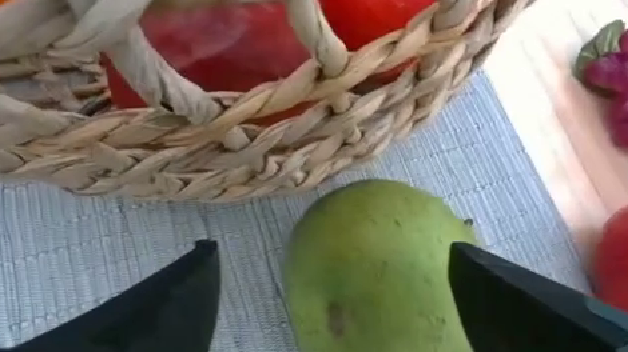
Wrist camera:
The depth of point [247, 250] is 7.4 inches.
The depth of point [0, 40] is 2.7 inches.
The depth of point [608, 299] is 8.3 inches.
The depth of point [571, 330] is 2.6 inches.
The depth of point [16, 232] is 6.5 inches.
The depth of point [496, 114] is 10.2 inches.
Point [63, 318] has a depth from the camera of 6.2 inches.
